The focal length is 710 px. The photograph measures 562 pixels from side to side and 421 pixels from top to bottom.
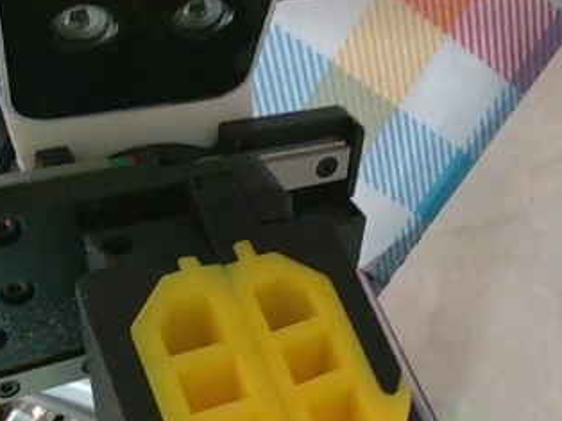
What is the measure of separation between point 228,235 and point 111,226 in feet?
0.077

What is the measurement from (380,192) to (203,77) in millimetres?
669

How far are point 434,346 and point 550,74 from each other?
0.925 ft

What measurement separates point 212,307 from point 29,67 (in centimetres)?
4.8

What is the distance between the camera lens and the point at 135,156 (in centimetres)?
15.0

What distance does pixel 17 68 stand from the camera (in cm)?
10.9

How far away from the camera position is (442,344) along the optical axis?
59.3 centimetres

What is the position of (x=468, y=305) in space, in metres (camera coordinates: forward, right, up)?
(0.591, 0.161, -0.082)

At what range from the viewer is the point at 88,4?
0.102 meters

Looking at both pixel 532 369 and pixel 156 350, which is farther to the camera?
pixel 532 369

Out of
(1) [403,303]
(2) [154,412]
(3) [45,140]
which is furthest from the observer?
(1) [403,303]

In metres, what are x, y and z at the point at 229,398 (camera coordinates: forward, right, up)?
(0.121, -0.009, -0.033)

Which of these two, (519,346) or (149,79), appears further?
(519,346)

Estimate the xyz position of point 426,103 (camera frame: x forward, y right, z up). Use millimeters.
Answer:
(752, 156, 113)

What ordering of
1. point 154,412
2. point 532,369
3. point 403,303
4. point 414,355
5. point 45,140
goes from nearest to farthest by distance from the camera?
point 154,412
point 45,140
point 532,369
point 414,355
point 403,303

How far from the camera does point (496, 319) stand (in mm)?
545

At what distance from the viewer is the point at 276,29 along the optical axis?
2.329 ft

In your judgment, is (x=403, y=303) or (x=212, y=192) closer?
(x=212, y=192)

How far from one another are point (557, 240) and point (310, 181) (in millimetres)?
412

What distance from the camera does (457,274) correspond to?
2.067ft

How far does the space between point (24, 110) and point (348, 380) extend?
0.070m

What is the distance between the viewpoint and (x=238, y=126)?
0.159 m

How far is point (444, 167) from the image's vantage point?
30.74 inches
